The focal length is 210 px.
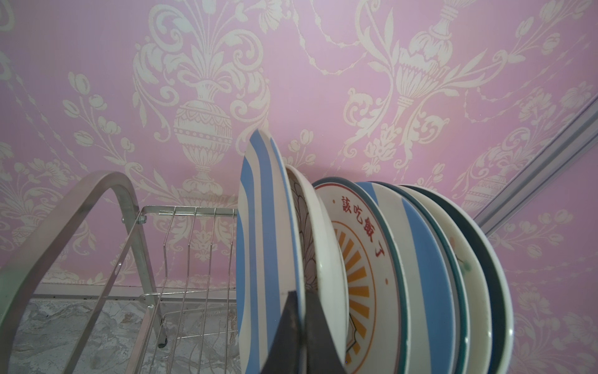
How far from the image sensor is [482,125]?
0.352 metres

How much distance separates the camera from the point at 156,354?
1.321 feet

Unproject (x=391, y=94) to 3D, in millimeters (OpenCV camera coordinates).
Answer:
(132, -120, 307)

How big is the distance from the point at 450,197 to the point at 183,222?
0.543 metres

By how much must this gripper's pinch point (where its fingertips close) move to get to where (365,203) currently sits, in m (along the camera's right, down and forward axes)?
(0.051, -0.035, 0.069)

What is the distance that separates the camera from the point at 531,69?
0.306m

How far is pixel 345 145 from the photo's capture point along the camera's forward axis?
13.66 inches

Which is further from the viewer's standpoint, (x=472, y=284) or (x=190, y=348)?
(x=190, y=348)

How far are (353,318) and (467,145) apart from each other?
0.365m

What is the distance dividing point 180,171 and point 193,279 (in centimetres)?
29.0

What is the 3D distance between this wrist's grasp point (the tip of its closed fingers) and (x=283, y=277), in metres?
0.013

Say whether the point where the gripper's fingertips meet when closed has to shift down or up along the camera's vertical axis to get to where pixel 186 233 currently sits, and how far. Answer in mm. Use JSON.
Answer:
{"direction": "down", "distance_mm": 45}

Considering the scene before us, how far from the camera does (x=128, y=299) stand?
18.06 inches

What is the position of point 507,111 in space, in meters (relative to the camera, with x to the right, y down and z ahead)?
(0.337, -0.109, 0.341)

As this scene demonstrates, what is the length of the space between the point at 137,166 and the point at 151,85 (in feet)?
0.419

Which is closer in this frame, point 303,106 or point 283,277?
point 283,277

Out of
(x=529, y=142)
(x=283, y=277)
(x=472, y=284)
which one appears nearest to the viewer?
(x=283, y=277)

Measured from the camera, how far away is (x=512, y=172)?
16.52 inches

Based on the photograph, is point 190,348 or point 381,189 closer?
point 381,189

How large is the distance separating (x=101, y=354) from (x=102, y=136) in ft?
1.231

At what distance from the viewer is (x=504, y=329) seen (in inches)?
5.57

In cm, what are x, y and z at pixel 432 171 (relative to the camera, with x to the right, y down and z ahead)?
(25.1, -1.9, 39.9)

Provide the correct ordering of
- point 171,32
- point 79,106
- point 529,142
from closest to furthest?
point 171,32, point 79,106, point 529,142

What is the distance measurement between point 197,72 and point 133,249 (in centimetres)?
22.1

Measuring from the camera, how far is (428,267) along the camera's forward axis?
0.144 metres

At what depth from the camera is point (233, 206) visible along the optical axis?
393 mm

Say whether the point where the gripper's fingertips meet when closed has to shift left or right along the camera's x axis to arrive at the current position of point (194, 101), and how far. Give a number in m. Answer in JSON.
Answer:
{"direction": "left", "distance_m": 0.144}
